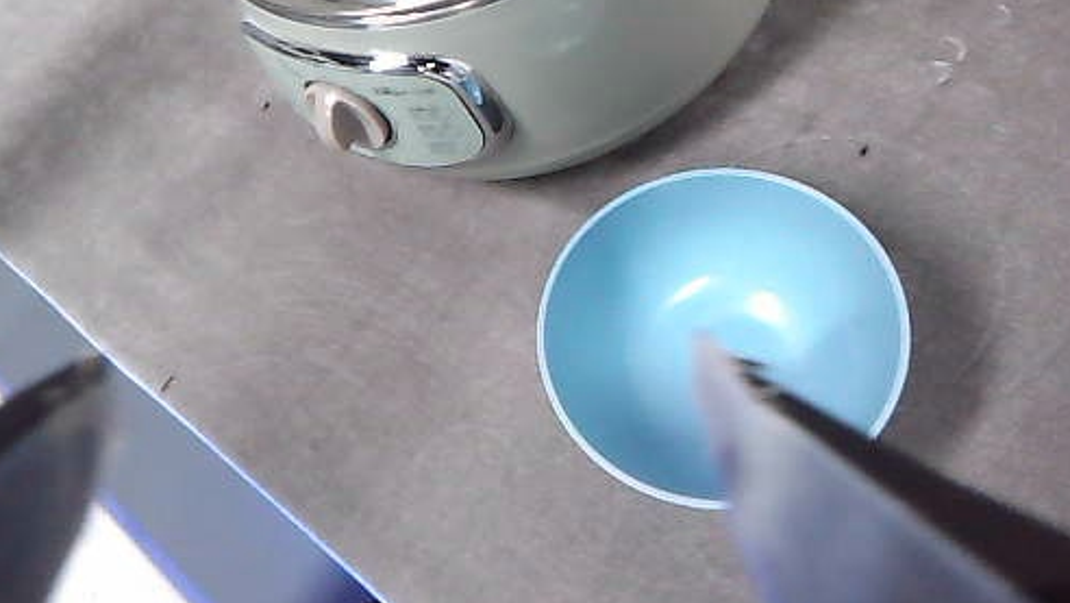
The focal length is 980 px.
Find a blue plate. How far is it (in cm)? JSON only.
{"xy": [747, 257], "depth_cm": 37.2}
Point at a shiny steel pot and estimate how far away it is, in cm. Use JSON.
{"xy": [518, 59], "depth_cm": 35.3}
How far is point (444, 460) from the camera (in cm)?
40.3
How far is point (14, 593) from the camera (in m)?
0.104
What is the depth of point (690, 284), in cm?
38.1
